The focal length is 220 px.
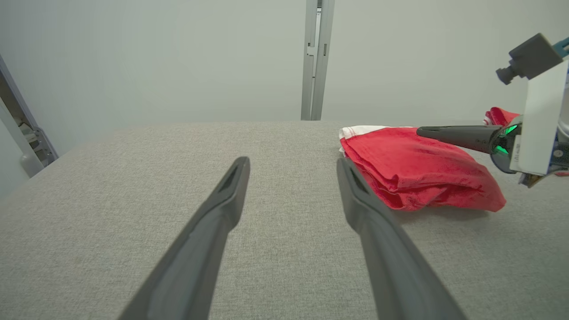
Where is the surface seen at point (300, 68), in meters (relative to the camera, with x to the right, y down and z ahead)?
(0.053, -0.281, 0.720)

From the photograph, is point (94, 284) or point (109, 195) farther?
point (109, 195)

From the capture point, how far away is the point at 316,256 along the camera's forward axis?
21.2 cm

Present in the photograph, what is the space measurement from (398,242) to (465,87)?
997 mm

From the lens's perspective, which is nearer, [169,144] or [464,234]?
[464,234]

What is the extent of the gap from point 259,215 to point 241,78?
586 mm

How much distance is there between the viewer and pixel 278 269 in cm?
20.2

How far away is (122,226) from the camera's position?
0.772ft

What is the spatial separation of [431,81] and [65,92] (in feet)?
4.230

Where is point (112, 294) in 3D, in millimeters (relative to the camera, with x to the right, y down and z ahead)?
(-151, 125, 180)

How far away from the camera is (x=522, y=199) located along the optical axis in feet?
0.910

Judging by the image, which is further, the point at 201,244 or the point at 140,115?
the point at 140,115

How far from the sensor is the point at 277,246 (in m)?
0.219

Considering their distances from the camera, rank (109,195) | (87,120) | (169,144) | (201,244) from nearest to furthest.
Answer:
(201,244), (109,195), (169,144), (87,120)

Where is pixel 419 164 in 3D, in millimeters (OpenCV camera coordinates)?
(156, 14, 249)

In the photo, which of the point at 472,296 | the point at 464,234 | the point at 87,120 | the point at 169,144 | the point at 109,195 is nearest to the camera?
the point at 472,296

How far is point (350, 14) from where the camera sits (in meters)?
0.641

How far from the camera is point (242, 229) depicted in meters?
0.235

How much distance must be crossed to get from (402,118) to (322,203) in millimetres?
732

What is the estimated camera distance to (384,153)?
0.919ft

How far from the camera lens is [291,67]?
717mm

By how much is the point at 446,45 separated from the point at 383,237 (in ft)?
2.940

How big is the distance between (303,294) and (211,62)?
70.4 cm
